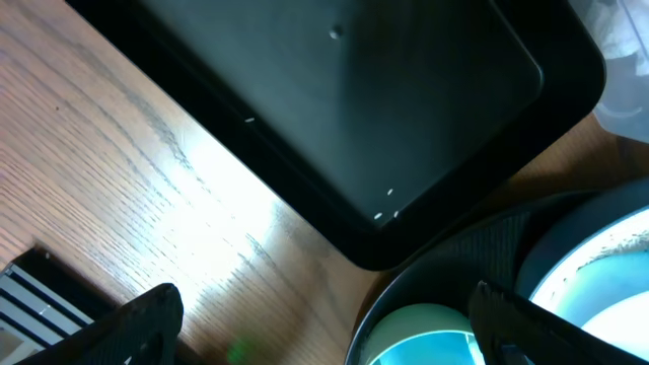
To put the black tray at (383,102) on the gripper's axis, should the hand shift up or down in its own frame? up
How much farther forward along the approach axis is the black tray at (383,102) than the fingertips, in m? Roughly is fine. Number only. 0.16
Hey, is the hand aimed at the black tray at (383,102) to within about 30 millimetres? No.
